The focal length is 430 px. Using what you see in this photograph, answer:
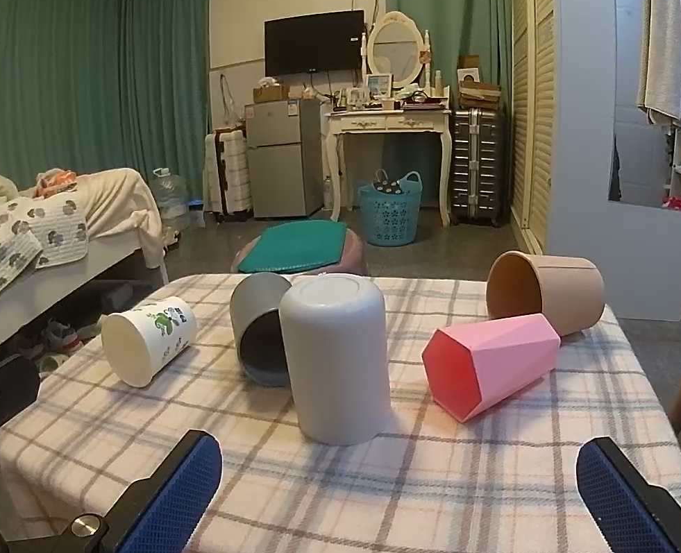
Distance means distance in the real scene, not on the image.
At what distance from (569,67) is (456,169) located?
133.7cm

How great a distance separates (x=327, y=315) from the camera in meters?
0.25

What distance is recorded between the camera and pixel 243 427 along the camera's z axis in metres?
0.30

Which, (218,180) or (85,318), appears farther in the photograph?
(218,180)

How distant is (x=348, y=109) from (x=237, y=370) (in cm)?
247.3

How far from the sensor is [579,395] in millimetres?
290

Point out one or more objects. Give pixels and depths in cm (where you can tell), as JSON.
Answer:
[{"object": "white printed cup", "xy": [149, 337], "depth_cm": 34.7}, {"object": "dark grey cup", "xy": [256, 335]}, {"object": "brown cup", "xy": [543, 290], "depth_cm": 32.0}, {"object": "pink faceted cup", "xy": [491, 363], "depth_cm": 26.8}, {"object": "light grey cup", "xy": [335, 356], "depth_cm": 25.6}]

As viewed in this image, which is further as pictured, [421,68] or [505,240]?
[421,68]

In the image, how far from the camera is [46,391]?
360mm

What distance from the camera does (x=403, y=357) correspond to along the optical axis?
0.37m

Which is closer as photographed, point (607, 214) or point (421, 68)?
point (607, 214)

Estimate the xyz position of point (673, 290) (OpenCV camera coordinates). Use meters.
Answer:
(1.227, 0.026, 1.240)

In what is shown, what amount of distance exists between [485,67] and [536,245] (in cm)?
142.2

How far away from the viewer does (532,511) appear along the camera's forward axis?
202 mm

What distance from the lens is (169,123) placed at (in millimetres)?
3354

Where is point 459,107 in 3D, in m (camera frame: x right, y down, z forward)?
(0.695, -1.048, 2.401)

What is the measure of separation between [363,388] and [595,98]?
1320 mm

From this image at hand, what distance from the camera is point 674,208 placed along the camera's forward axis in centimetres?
115.0
